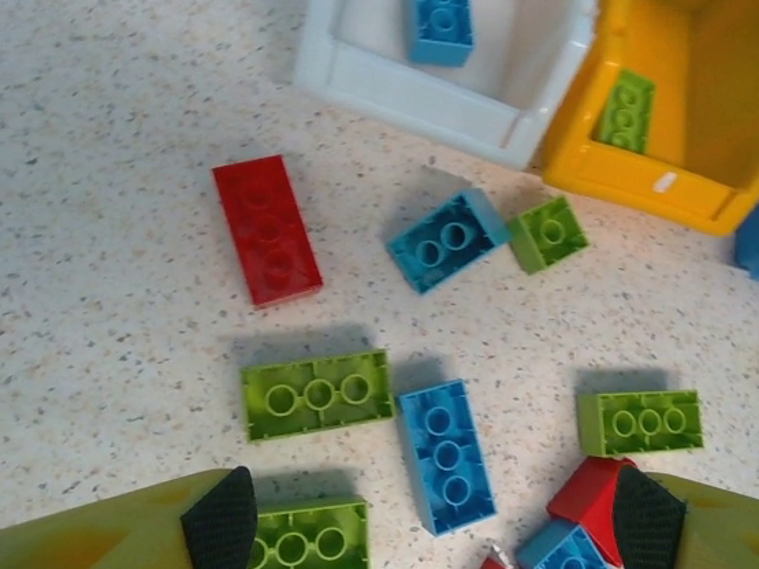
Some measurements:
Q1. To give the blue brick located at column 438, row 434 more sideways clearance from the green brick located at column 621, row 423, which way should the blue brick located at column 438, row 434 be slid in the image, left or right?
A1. Left

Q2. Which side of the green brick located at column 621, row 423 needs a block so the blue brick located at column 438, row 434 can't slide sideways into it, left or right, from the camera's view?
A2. Left

